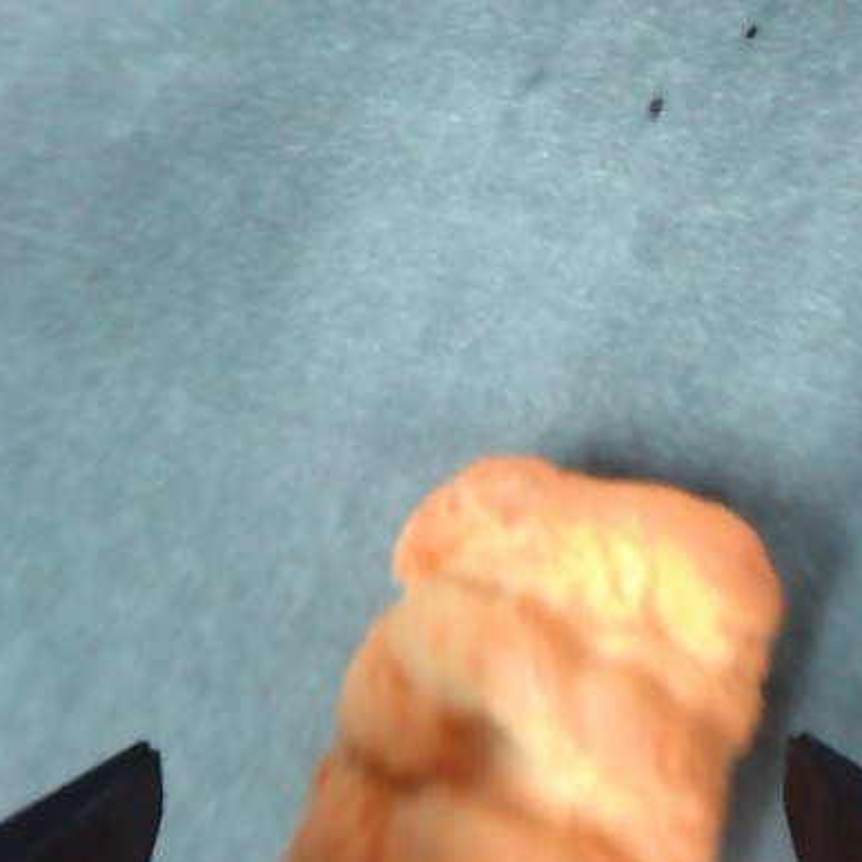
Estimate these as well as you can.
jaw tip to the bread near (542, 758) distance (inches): 0.4
